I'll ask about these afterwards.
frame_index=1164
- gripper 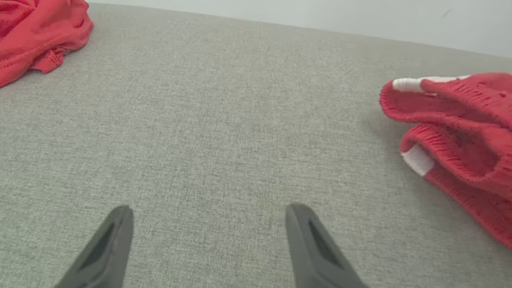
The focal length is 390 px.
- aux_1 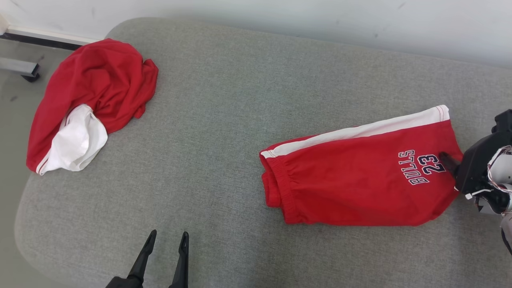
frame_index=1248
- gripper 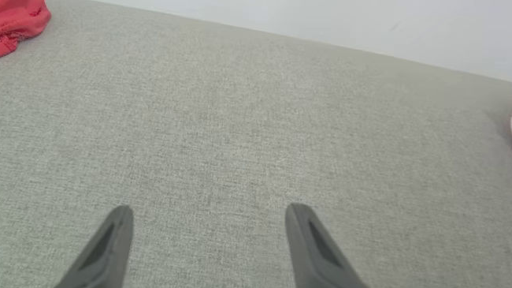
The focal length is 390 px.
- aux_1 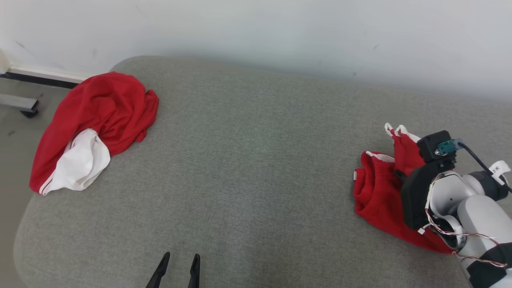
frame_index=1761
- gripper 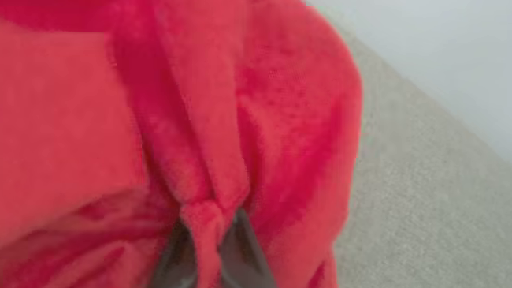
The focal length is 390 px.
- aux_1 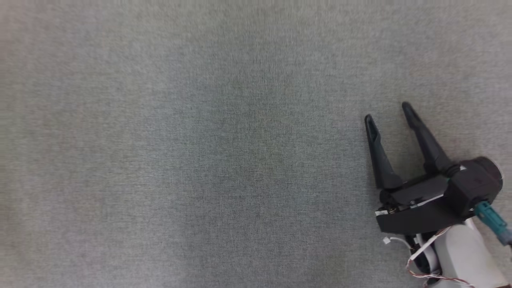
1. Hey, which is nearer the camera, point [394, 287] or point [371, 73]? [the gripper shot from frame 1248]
Comparing point [394, 287] with point [371, 73], the nearer to the camera is point [394, 287].
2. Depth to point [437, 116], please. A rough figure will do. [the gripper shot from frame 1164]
Relative to the camera, point [437, 116] sits at a depth of 226 mm.
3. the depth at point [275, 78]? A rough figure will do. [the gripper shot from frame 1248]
Measured from the camera, point [275, 78] is 337 mm away.
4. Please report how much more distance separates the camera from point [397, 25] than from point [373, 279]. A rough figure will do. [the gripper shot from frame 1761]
Along the optical axis, point [397, 25] is offset behind point [373, 279] by 188 mm.
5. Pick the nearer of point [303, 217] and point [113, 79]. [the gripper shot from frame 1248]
Comparing how far point [303, 217] and point [113, 79] are from the camera, the nearer is point [303, 217].
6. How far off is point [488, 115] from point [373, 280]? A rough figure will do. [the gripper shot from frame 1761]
The distance of point [373, 280] from point [488, 115] is about 287 mm.
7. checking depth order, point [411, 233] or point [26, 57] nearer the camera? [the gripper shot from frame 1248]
Between point [411, 233] and point [26, 57], the one more in the foreground is point [411, 233].
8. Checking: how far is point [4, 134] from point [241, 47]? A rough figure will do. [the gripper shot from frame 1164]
The segment joining point [4, 134] and point [241, 47] has a length of 214 mm.
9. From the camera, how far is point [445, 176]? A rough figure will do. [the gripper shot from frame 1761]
Point [445, 176] sits 260 mm from the camera.
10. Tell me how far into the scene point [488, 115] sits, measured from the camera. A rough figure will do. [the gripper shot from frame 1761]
The depth of point [488, 115] is 399 mm.
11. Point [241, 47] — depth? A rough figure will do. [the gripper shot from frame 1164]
From where the picture was taken, point [241, 47] is about 361 mm away.
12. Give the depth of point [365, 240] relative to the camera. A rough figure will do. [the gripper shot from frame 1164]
Along the camera's viewing axis, point [365, 240] is 197 mm out.
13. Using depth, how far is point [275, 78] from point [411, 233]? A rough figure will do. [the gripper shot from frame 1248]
As the crow flies, point [275, 78] to point [411, 233] is 172 mm.
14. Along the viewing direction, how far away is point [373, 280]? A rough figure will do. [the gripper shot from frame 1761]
Measured from the camera, point [373, 280] is 183 mm away.
